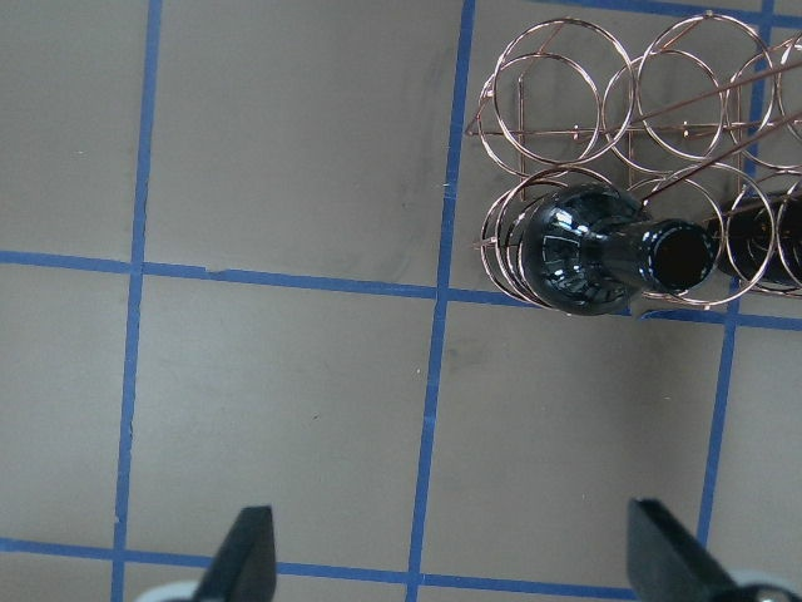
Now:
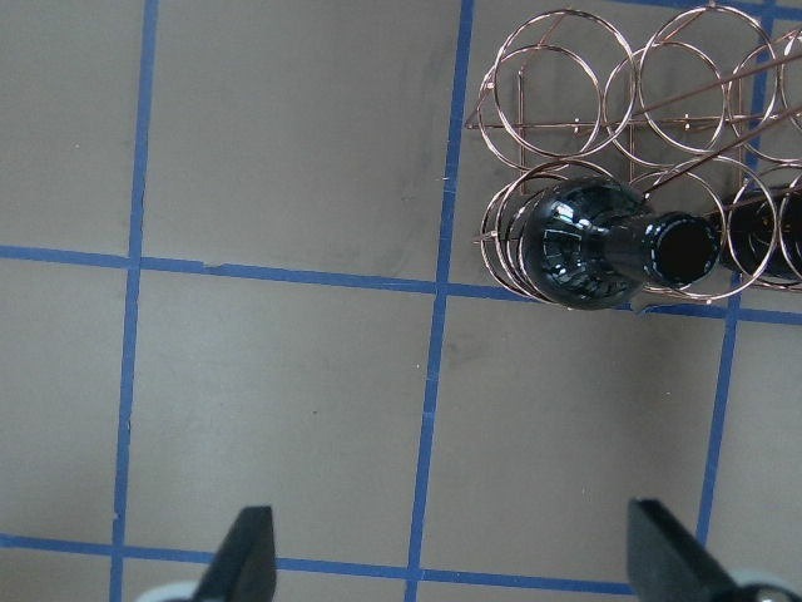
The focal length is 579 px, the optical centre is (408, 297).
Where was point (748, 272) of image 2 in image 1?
[747, 278]
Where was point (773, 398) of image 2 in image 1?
[772, 403]
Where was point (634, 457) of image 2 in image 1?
[634, 462]
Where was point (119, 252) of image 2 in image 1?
[122, 258]
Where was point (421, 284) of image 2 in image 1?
[422, 289]
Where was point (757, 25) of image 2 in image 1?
[754, 34]
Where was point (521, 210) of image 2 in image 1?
[521, 216]
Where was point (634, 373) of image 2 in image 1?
[634, 378]
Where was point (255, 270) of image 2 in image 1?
[256, 275]
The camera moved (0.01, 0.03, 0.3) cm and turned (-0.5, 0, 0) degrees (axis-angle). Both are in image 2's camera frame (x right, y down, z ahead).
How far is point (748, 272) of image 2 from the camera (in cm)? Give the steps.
Match in image 1: (747, 278)
Lens distortion: small
Without the rotation = (747, 278) rotated by (0.5, 0, 0) degrees = (747, 273)
Shift in x = 747 − 748 = -1 px, too small to triangulate
Depth by eye ≈ 41.2 cm
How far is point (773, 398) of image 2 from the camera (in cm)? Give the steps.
Match in image 1: (772, 403)
Lens distortion: small
Without the rotation = (772, 403) rotated by (0.5, 0, 0) degrees = (771, 398)
Shift in x = 771 − 773 = -2 px, too small to triangulate
Depth by eye ≈ 47.6 cm
